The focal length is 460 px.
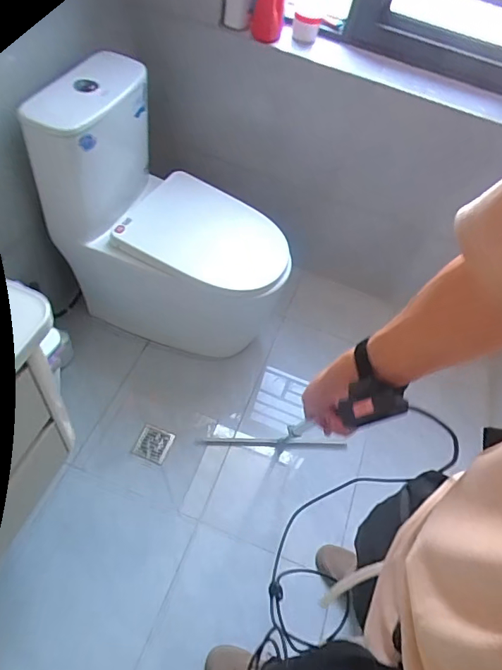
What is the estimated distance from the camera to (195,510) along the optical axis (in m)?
1.335

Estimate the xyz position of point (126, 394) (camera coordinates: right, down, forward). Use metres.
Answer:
(-0.404, 0.193, 1.481)

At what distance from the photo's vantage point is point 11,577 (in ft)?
3.915

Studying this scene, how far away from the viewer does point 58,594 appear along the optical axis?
1194mm

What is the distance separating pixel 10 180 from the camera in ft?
3.877

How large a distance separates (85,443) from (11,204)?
72.1 centimetres

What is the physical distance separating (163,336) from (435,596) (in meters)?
1.411

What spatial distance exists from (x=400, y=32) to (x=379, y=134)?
0.279 m

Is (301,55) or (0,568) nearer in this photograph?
(0,568)

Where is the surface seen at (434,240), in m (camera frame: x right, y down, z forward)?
(0.772, -0.396, 1.918)

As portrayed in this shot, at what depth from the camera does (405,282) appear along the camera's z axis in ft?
6.782

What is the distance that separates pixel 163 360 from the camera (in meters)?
1.563

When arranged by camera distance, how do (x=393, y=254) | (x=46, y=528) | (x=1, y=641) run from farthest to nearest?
1. (x=393, y=254)
2. (x=46, y=528)
3. (x=1, y=641)

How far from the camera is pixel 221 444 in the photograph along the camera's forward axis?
1433mm

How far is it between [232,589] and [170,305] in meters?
0.883

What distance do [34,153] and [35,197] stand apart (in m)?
0.143

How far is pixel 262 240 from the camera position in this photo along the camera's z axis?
152.6 centimetres

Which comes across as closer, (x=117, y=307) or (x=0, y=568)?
(x=0, y=568)

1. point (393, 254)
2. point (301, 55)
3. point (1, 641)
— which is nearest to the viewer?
point (1, 641)

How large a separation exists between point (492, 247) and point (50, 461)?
134.3cm

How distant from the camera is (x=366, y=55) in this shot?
138.5 centimetres

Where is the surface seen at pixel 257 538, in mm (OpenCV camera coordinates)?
(19, 584, 1311)

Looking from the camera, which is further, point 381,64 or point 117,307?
point 117,307
